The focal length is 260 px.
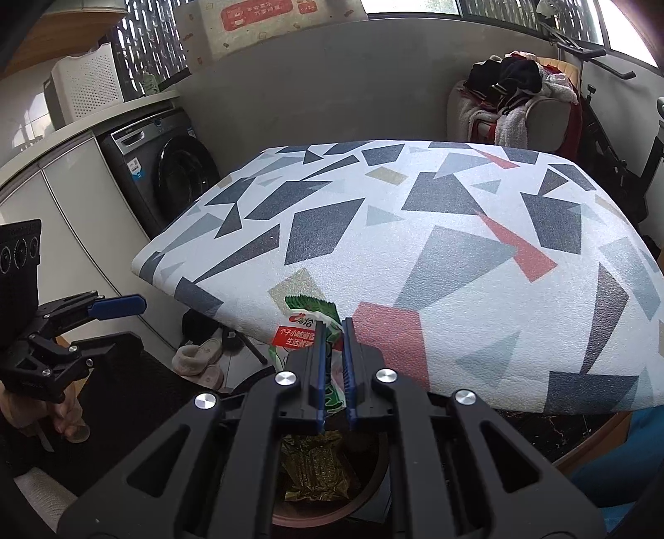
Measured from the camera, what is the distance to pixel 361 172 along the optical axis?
0.468 metres

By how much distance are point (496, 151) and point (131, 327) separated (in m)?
1.150

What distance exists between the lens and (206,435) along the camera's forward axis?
0.051 meters

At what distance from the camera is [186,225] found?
489mm

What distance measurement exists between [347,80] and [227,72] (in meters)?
0.610

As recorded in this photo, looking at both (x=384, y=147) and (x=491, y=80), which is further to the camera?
(x=491, y=80)

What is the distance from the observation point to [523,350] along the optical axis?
153 millimetres

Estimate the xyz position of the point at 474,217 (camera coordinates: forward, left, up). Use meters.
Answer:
(0.290, -0.183, 0.062)

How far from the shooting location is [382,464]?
24.0cm

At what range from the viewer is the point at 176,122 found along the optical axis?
3.000 ft

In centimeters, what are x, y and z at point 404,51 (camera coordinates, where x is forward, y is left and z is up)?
(88.4, -35.1, 105.1)

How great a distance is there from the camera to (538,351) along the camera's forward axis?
0.146 meters

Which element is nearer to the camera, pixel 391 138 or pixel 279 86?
pixel 279 86

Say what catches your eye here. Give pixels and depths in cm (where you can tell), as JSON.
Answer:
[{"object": "green-and-white snack packet", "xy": [305, 326], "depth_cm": 13.8}, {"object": "bin", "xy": [374, 469]}]

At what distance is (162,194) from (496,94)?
4.677ft

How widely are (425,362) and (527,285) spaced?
130 mm

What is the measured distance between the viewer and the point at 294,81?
1.003 m

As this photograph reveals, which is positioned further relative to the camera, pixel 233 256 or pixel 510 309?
pixel 233 256
